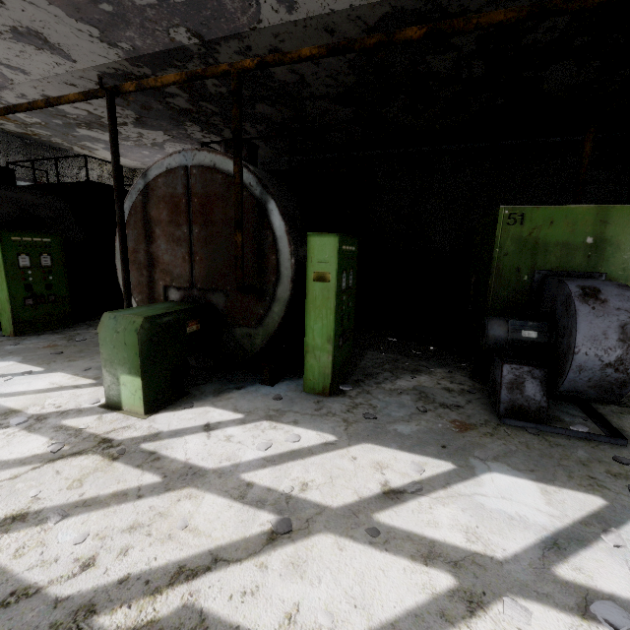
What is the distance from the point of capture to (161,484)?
2.98m

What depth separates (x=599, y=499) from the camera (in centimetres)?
297

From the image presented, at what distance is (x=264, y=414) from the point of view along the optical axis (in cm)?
430

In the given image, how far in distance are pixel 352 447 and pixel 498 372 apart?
2.53 m

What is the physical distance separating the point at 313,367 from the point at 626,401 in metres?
5.09

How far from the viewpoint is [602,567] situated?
231 centimetres

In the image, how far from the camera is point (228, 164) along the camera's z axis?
4.76m

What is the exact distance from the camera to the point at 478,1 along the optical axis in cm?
593

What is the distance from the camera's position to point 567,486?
10.3 ft

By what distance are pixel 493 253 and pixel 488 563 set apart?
430 cm

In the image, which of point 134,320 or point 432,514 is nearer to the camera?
point 432,514

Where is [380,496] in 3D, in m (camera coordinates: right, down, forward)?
(0.61, 1.68, 2.92)

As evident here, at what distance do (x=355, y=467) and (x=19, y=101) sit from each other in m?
15.7

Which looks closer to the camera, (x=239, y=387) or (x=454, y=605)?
(x=454, y=605)

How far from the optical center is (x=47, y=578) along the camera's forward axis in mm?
2115

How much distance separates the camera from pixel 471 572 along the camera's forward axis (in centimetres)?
225

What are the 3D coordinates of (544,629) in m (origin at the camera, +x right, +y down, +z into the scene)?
(1.40, 1.91, 1.92)

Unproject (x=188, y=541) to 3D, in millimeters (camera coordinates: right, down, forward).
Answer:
(-968, 1736, 2410)

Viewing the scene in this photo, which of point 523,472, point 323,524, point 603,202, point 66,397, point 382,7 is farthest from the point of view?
point 603,202

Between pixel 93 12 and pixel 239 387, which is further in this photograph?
pixel 93 12

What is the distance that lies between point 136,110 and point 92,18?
4908 mm

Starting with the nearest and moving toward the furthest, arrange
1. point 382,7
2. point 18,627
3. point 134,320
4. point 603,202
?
point 18,627 → point 134,320 → point 382,7 → point 603,202

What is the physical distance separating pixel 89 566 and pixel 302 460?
6.18ft
